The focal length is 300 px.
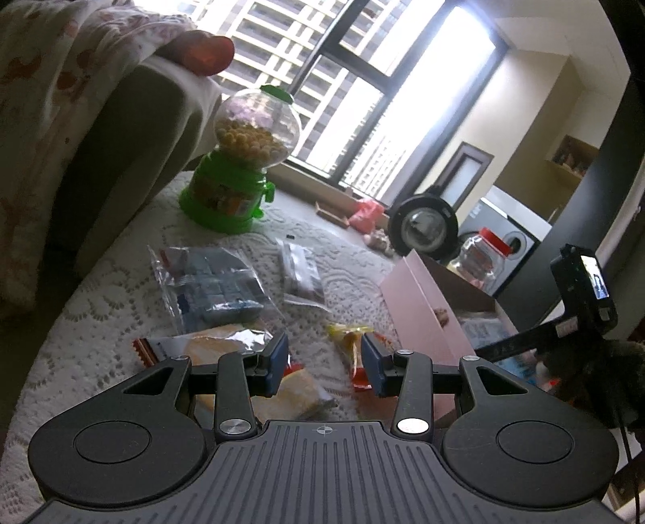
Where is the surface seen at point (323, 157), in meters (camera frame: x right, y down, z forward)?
(0.011, -0.925, 2.471)

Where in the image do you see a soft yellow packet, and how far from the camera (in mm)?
(290, 391), 160 mm

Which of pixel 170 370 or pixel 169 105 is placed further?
pixel 169 105

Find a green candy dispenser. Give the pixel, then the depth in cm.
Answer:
(238, 177), 27.0 cm

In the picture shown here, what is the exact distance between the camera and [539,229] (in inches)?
57.15

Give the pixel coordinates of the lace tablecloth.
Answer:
[101,315]

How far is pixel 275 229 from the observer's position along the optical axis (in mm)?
346

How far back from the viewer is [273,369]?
98 millimetres

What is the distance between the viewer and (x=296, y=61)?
1967 millimetres

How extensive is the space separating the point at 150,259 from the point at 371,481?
20.9cm

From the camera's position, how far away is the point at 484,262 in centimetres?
43.1

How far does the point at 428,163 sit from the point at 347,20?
143.1 centimetres

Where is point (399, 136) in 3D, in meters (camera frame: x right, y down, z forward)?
(0.679, -1.146, 2.430)

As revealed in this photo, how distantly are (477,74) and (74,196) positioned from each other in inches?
116.14

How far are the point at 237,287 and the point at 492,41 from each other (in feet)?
10.021

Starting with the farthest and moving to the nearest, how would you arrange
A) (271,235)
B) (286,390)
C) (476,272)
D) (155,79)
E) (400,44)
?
(400,44), (476,272), (271,235), (155,79), (286,390)

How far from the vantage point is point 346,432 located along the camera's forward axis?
6.1cm

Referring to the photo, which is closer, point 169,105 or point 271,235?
point 169,105

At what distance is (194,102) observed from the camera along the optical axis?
242 millimetres

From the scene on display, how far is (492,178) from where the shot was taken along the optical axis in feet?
6.221
